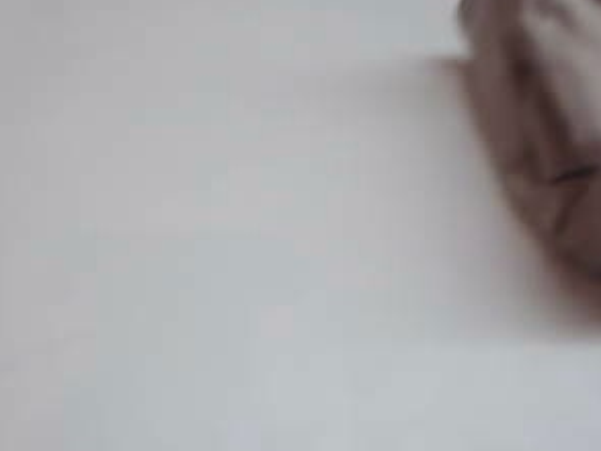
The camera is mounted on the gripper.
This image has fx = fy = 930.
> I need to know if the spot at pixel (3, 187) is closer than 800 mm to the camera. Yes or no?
yes
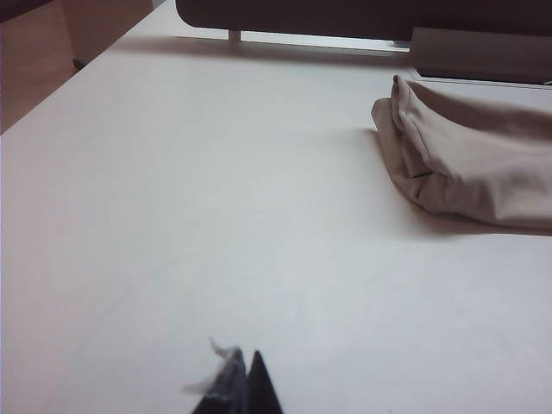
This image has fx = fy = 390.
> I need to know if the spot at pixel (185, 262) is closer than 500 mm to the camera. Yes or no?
yes
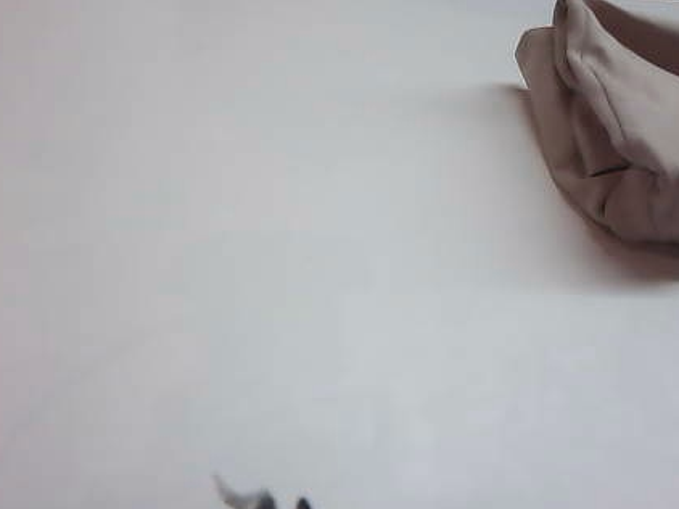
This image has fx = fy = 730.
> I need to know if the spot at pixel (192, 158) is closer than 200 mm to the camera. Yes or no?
no
